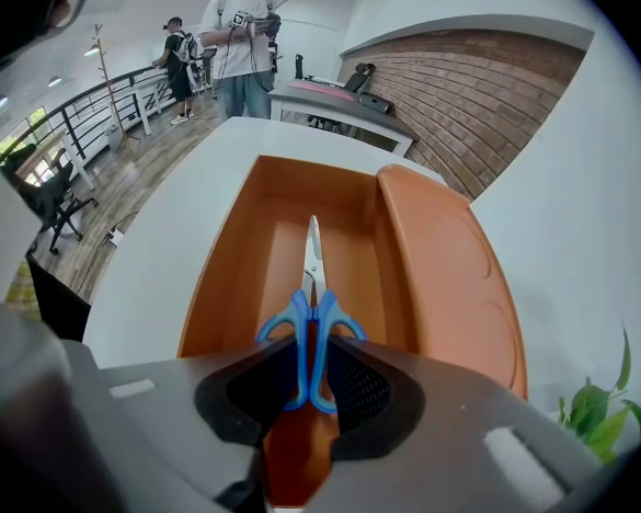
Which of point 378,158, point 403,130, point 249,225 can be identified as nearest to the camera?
point 249,225

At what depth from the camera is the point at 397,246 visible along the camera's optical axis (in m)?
0.113

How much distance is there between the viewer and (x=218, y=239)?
0.094 metres

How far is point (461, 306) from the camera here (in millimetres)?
95

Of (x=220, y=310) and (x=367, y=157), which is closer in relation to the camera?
(x=220, y=310)

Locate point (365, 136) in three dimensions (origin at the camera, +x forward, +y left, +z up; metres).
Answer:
(1.350, -0.438, 1.149)

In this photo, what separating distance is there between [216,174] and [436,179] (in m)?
0.528

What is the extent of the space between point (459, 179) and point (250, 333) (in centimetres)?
82.6

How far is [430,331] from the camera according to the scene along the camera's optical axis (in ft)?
0.266

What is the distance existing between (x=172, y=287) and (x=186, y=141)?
2.424m

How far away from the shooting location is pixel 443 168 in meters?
0.599

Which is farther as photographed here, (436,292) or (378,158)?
(378,158)

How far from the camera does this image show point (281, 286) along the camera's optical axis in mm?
139

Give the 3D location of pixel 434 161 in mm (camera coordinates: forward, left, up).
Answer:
(646, -556, 457)

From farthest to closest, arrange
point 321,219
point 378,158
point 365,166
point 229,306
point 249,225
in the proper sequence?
1. point 378,158
2. point 365,166
3. point 321,219
4. point 249,225
5. point 229,306

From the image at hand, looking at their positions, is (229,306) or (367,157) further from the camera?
(367,157)

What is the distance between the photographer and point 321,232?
17.2cm

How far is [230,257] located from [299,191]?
0.334 ft

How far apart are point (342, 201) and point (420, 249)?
0.103m

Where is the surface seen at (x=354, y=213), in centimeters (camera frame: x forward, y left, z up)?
(19.2, -4.1, 5.2)

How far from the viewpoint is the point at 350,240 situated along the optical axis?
0.575ft

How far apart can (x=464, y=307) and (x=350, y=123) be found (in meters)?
0.938

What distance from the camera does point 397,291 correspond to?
11.5 centimetres
